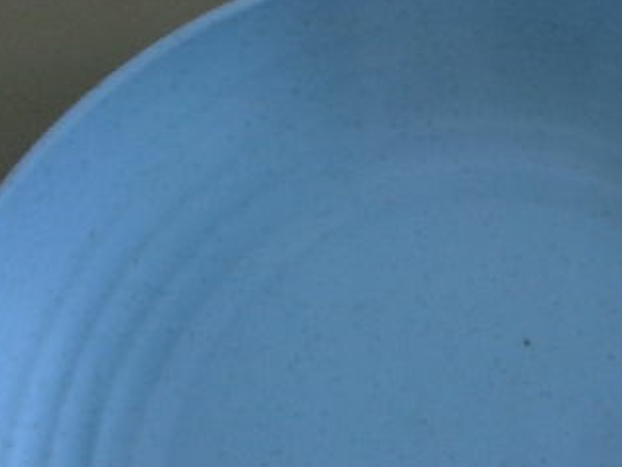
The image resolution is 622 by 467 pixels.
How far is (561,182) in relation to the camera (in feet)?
0.61

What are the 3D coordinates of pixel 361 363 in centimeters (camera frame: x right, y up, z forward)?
(1.1, -2.7, 19.3)

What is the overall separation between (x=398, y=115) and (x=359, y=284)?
3.7 cm

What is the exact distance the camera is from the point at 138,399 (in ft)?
0.65

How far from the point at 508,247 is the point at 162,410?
80mm

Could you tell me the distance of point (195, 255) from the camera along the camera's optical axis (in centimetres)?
19.6

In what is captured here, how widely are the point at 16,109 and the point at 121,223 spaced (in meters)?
0.04

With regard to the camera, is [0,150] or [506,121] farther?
[0,150]

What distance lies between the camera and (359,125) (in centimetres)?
19.0

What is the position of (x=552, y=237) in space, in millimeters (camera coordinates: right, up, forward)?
(50, -1, 186)

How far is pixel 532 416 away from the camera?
0.608 ft

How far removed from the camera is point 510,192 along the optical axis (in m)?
0.19

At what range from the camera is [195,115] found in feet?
0.61

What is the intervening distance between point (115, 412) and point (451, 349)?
0.07 metres

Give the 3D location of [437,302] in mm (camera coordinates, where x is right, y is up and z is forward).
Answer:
(27, -14, 190)

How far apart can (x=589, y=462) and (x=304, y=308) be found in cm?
6.6

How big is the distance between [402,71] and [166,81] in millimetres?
47

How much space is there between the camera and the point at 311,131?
190 millimetres

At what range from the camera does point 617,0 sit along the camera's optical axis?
6.51 inches

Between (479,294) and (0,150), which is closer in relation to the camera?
(479,294)

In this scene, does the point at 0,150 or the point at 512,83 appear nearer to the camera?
the point at 512,83
